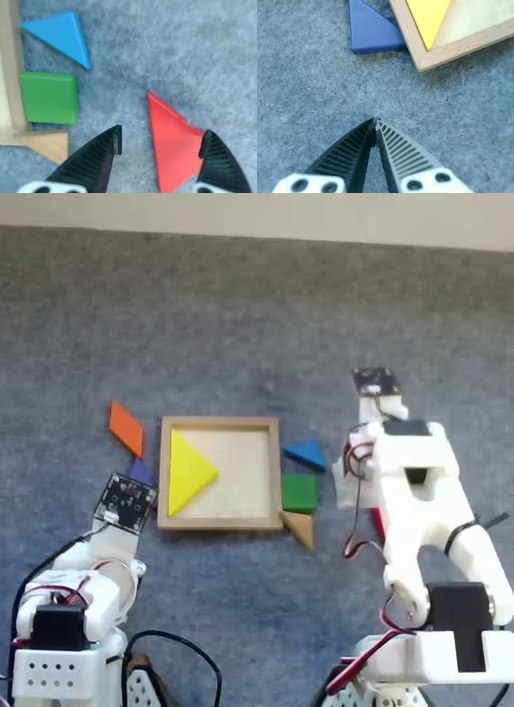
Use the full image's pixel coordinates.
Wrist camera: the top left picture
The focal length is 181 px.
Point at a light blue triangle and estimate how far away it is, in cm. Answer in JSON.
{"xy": [60, 34], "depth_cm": 11.3}
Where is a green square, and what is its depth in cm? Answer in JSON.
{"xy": [49, 97], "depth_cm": 12.7}
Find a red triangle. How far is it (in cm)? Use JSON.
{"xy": [172, 141], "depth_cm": 14.2}
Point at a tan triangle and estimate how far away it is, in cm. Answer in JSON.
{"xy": [46, 144], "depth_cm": 13.9}
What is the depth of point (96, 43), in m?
0.120
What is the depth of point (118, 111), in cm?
13.6
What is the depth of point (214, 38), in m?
0.117
